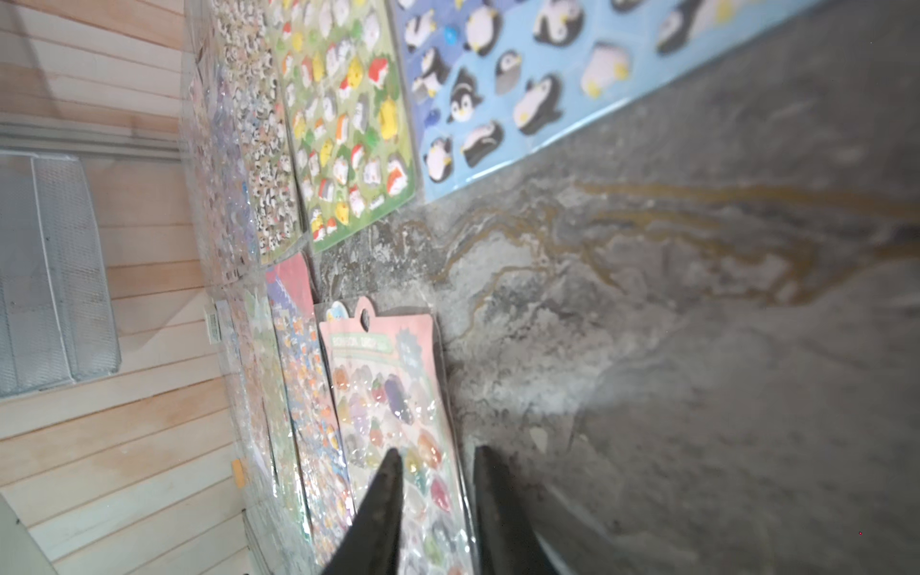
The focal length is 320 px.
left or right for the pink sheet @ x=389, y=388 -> Pretty sure it's left.
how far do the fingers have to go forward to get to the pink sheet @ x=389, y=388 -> 4.0 centimetres or so.
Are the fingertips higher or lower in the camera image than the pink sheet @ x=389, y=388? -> The fingertips are lower in the camera image.
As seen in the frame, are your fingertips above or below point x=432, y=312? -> In the frame, the fingertips are below point x=432, y=312.
